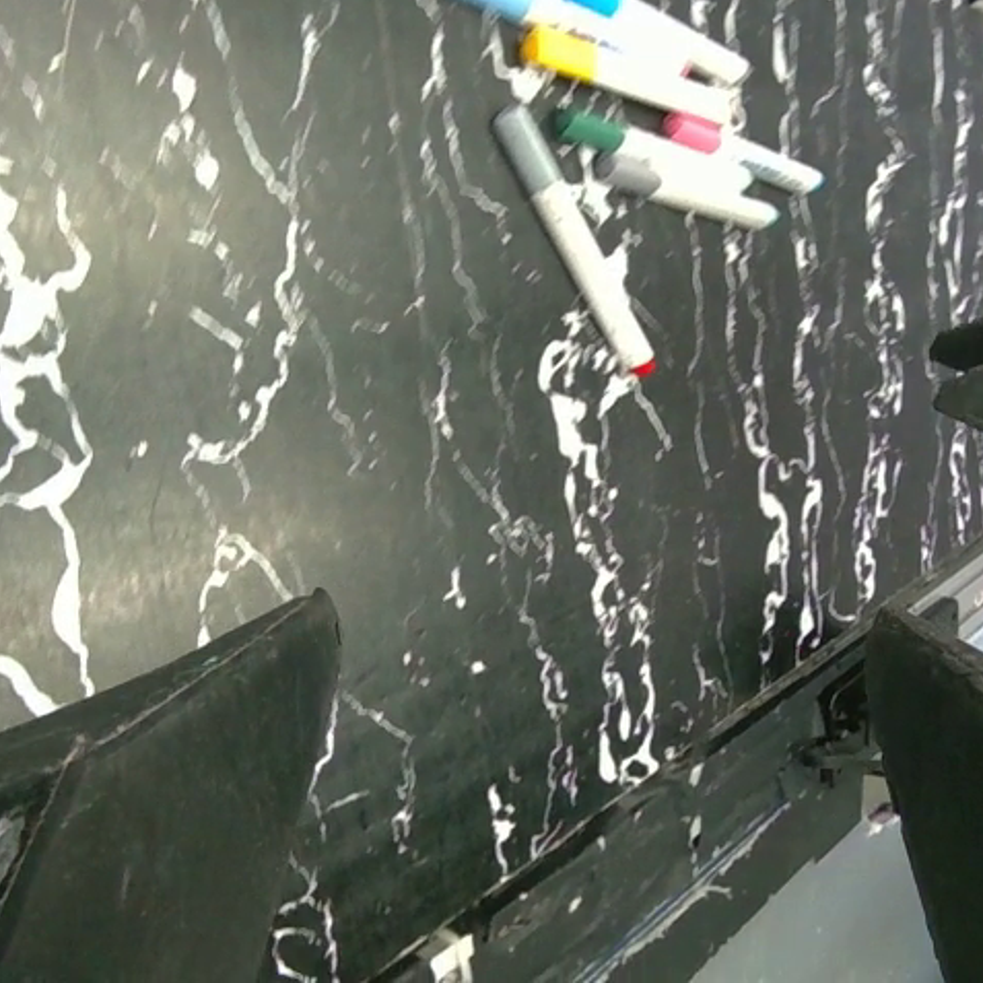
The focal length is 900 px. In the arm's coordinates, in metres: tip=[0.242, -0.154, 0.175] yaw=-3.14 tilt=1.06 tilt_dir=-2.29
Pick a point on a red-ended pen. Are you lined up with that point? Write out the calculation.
Red-ended pen: pixel (573, 233)
Going straight down, the gripper lands at: (170, 501)
Error right in the picture ≈ 0.159 m
Error up in the picture ≈ 0.089 m
Picture right, in the arm's axes = (cos(yaw), sin(yaw)) = (cos(-3.14), sin(-3.14)) = (-1.000, -0.002)
Picture up, in the arm's axes = (-sin(yaw), cos(yaw)) = (0.002, -1.000)
Move = error right × picture right + error up × picture up = 0.159 × (-1.000, -0.002) + 0.089 × (0.002, -1.000) = (-0.159, -0.089) m
Goal = tip + move = (0.242, -0.154) + (-0.159, -0.089) = (0.083, -0.243) m
Length of the move = √((-0.159)² + (-0.089)²) = 0.182 m
Lined up (within 0.02 m)? 0.182 ≥ 0.02, so no
